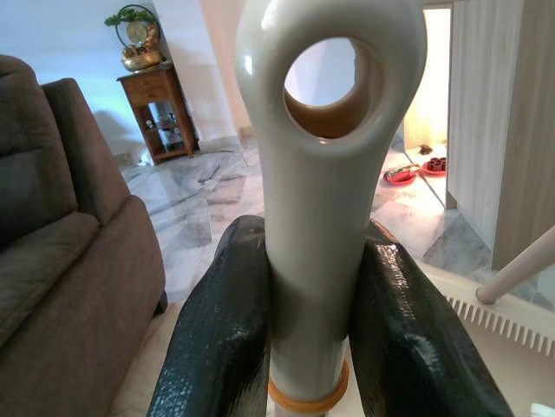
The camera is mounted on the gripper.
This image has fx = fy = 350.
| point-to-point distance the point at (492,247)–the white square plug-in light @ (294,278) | white square plug-in light not visible |
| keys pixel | not in this picture |
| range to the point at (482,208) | 113.1 centimeters |
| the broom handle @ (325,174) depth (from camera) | 5.9 centimeters |
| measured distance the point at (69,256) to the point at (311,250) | 91.3 centimeters |
